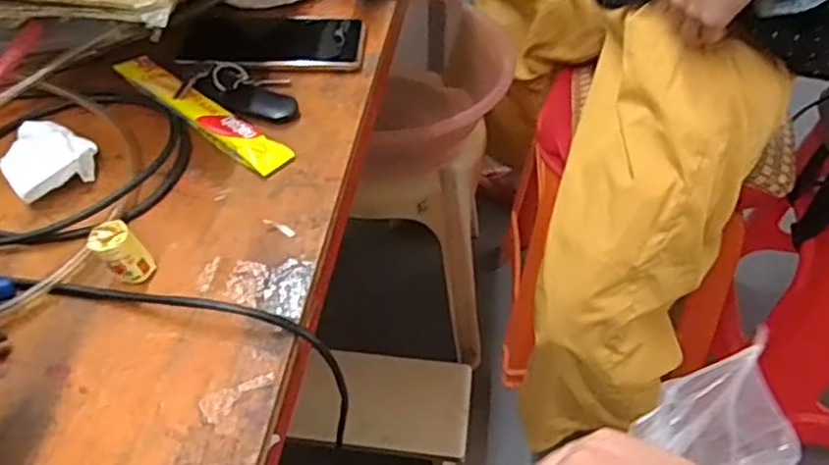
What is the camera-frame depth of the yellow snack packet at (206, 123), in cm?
55.3
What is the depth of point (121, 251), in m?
0.419
